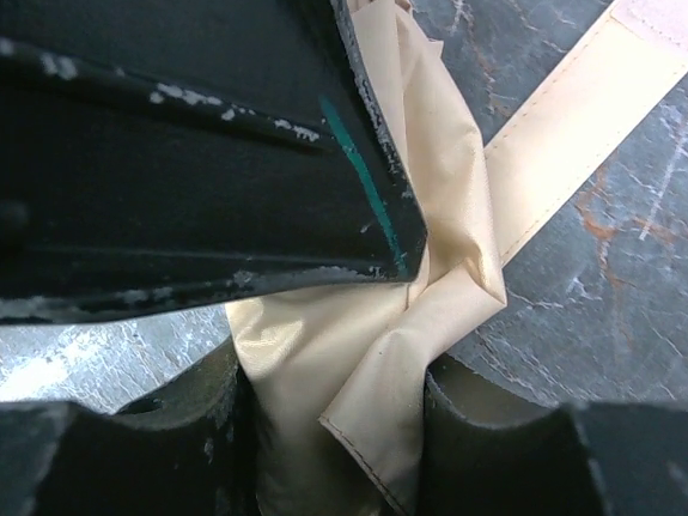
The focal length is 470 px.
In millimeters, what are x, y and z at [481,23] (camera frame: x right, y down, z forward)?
(45, -77, 153)

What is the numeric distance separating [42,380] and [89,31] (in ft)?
0.62

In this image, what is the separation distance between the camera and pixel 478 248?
0.388ft

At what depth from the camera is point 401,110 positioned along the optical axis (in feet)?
0.38

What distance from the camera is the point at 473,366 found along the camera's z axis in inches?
6.13

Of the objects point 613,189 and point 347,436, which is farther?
point 613,189

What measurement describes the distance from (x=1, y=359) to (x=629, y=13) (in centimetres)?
26.6

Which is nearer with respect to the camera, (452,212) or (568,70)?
(452,212)

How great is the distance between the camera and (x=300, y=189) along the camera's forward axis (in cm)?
7.4

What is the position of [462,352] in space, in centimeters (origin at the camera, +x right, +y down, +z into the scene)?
(3.9, 3.1, 15.6)

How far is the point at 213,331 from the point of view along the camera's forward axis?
0.17m

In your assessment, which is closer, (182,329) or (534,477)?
(534,477)

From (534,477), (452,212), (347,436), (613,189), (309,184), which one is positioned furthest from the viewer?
(613,189)

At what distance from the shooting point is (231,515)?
7.7 centimetres

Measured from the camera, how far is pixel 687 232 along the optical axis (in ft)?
0.47

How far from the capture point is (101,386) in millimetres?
185

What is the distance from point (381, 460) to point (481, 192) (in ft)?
0.23

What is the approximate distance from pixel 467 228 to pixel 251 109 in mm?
71

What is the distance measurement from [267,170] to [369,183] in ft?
0.07

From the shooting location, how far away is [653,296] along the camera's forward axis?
0.14 m

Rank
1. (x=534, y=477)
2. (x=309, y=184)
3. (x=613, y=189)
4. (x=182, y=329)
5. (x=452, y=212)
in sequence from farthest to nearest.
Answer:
(x=182, y=329)
(x=613, y=189)
(x=452, y=212)
(x=309, y=184)
(x=534, y=477)

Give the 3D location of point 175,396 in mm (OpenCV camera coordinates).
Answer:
(-29, 24, 80)

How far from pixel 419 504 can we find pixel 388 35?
10.3 cm
